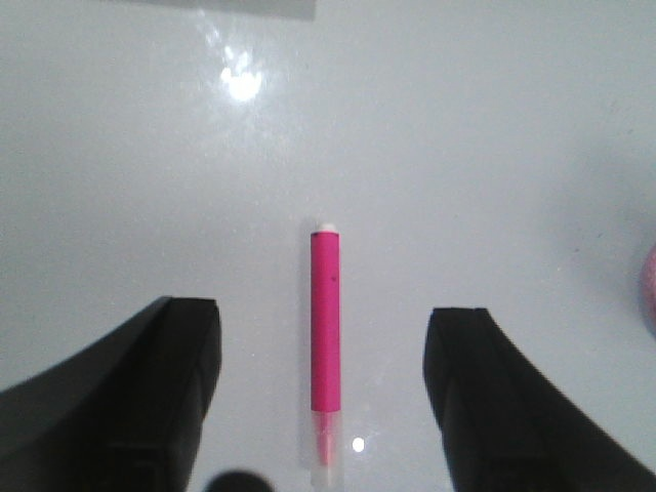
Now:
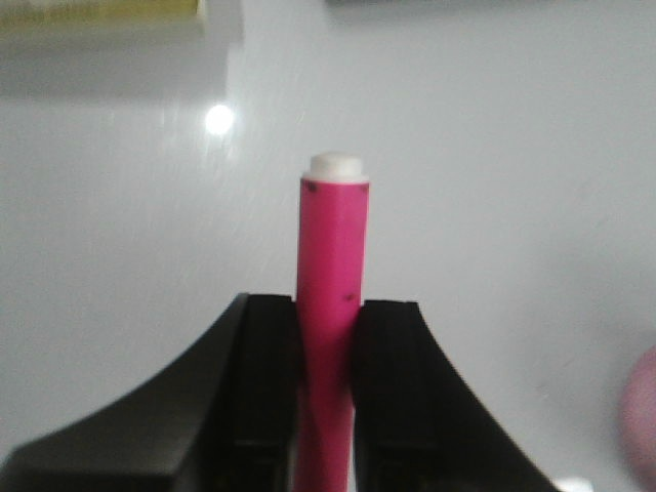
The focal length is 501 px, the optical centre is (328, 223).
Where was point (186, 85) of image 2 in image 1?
out of view
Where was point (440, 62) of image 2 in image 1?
out of view
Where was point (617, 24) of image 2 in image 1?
out of view
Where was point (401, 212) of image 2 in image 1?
[469, 104]
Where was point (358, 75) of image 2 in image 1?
out of view
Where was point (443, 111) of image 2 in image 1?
[512, 20]
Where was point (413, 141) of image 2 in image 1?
[484, 45]
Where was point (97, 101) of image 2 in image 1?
out of view
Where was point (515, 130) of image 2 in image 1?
[573, 42]
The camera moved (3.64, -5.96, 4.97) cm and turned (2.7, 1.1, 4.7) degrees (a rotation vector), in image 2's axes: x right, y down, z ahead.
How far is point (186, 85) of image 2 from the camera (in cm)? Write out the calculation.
Match in image 1: out of view, so can't triangulate
Estimated depth ≈ 27.6 cm
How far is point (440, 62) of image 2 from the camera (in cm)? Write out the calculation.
Match in image 1: out of view, so can't triangulate
Estimated depth ≈ 28.4 cm
